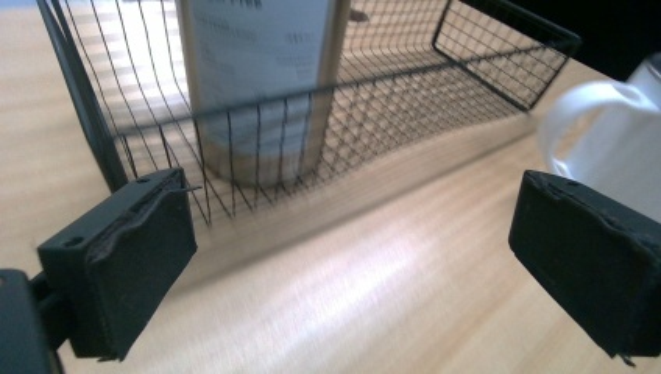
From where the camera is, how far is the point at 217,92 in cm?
17.0

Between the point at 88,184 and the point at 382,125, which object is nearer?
the point at 88,184

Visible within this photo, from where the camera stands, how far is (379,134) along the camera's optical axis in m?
0.280

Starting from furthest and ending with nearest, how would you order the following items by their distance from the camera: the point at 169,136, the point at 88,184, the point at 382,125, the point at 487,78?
1. the point at 487,78
2. the point at 382,125
3. the point at 169,136
4. the point at 88,184

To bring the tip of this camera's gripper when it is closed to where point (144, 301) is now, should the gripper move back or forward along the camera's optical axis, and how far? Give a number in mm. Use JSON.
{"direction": "back", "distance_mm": 42}

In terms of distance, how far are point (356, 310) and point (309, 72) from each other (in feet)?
0.404

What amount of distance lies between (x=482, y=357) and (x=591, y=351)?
64 millimetres

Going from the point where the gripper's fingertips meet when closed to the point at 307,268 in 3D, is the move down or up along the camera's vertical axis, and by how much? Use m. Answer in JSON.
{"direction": "down", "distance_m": 0.043}

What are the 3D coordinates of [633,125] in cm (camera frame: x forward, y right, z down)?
(19.6, 17.7, -3.6)

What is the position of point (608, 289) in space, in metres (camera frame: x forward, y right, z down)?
(0.063, 0.053, 0.019)

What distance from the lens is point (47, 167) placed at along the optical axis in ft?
0.674

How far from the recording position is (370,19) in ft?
1.478

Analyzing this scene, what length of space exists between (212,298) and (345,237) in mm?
81

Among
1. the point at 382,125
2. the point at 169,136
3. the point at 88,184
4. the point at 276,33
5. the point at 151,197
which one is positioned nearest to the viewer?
the point at 151,197

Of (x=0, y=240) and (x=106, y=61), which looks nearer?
(x=0, y=240)

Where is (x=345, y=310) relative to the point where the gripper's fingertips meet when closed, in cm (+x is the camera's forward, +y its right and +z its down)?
(6.1, -0.2, 6.1)

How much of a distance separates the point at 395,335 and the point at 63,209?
0.193 metres

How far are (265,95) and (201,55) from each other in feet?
0.115

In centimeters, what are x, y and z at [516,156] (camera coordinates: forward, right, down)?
(29.1, 16.1, -2.7)

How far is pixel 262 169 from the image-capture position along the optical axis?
0.664 feet

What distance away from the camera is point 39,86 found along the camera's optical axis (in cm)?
25.6

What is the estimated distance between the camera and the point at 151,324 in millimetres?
155

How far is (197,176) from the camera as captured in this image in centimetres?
21.7

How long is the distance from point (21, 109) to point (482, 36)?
51.1 centimetres

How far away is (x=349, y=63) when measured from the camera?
36.0 cm

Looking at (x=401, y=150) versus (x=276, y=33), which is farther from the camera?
(x=401, y=150)

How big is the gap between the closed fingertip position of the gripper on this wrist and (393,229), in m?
0.110
